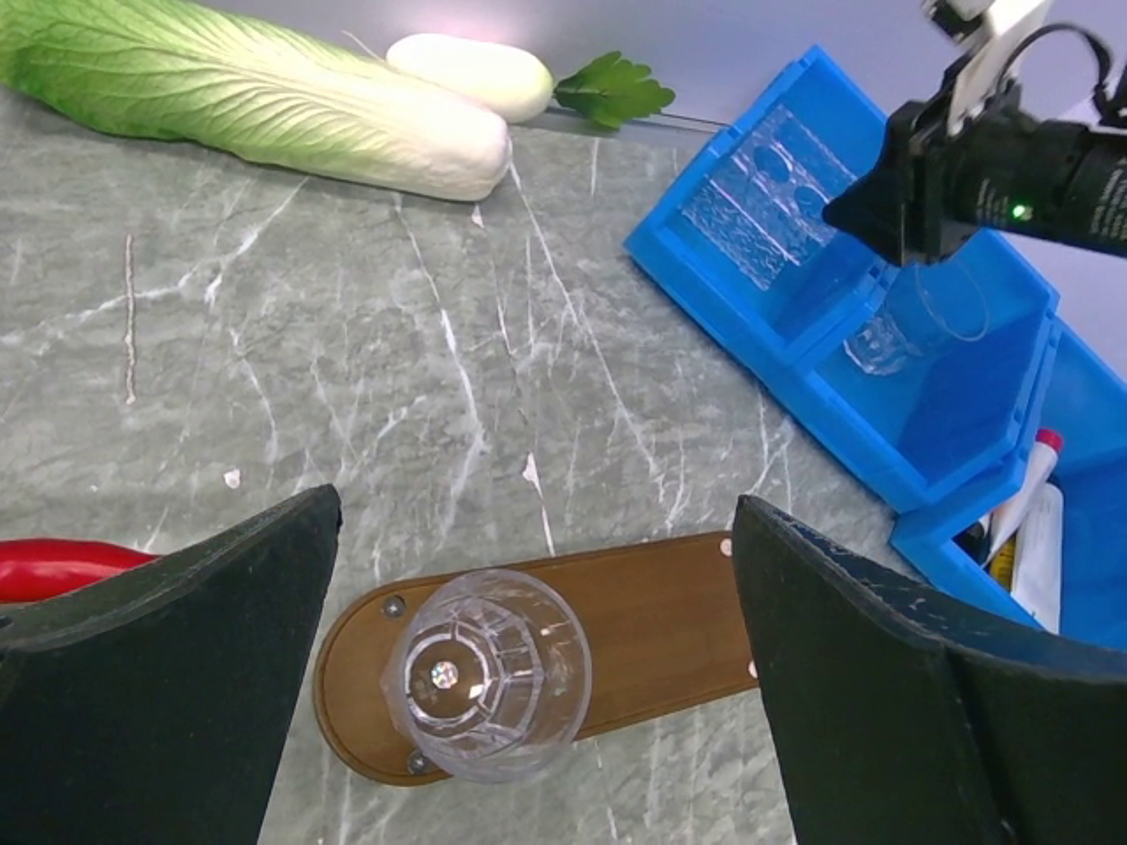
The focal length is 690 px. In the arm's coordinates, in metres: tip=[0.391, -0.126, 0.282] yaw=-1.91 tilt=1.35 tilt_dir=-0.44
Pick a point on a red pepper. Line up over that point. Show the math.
Red pepper: pixel (41, 571)
Going straight down, the gripper lands at: (358, 648)
Offset right in the image ≈ -0.120 m
Offset up in the image ≈ 0.004 m
Image right, in the arm's axes = (cos(yaw), sin(yaw)) = (cos(-1.91), sin(-1.91)) = (-0.333, -0.943)
Image up, in the arm's axes = (-sin(yaw), cos(yaw)) = (0.943, -0.333)
Move = offset right × image right + offset up × image up = -0.120 × (-0.333, -0.943) + 0.004 × (0.943, -0.333) = (0.044, 0.112) m
Target = tip + move = (0.391, -0.126) + (0.044, 0.112) = (0.435, -0.014) m
Length of the move = √(0.044² + 0.112²) = 0.120 m
Lined up to begin with (within 0.02 m)? 0.120 ≥ 0.02, so no
